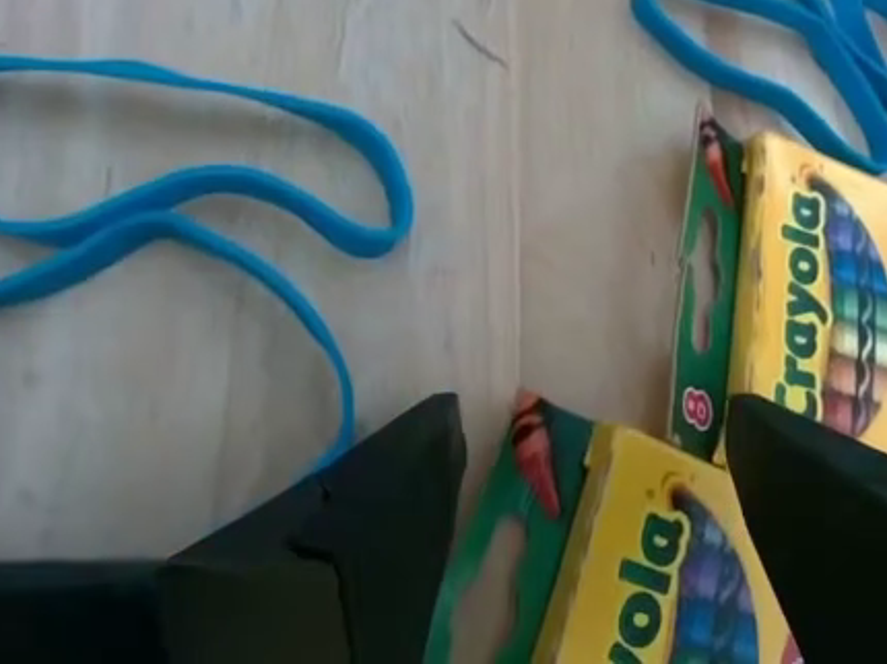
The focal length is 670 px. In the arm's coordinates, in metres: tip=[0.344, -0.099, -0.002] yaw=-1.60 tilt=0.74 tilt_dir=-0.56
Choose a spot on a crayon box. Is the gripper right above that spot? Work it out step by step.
Crayon box: at (638, 559)
Spot straight below the gripper: (593, 416)
Offset right in the image ≈ 0.006 m
Offset up in the image ≈ -0.023 m
Image right, in the arm's axes = (cos(yaw), sin(yaw)) = (cos(-1.60), sin(-1.60)) = (-0.029, -1.000)
Image up, in the arm's axes = (-sin(yaw), cos(yaw)) = (1.000, -0.029)
Move = offset right × image right + offset up × image up = 0.006 × (-0.029, -1.000) + (-0.023) × (1.000, -0.029) = (-0.023, -0.005) m
Goal = tip + move = (0.344, -0.099) + (-0.023, -0.005) = (0.321, -0.104) m
Distance to move = √((-0.023)² + (-0.005)²) = 0.024 m
Lined up (within 0.02 m)? 0.024 ≥ 0.02, so no
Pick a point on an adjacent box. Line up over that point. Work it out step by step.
Adjacent box: at (883, 333)
Spot straight below the gripper: (593, 416)
Offset right in the image ≈ 0.065 m
Offset up in the image ≈ 0.019 m
Image right, in the arm's axes = (cos(yaw), sin(yaw)) = (cos(-1.60), sin(-1.60)) = (-0.029, -1.000)
Image up, in the arm's axes = (-sin(yaw), cos(yaw)) = (1.000, -0.029)
Move = offset right × image right + offset up × image up = 0.065 × (-0.029, -1.000) + 0.019 × (1.000, -0.029) = (0.017, -0.066) m
Goal = tip + move = (0.344, -0.099) + (0.017, -0.066) = (0.361, -0.165) m
Distance to move = √(0.017² + (-0.066)²) = 0.068 m
Lined up to begin with (within 0.02 m)? 0.068 ≥ 0.02, so no
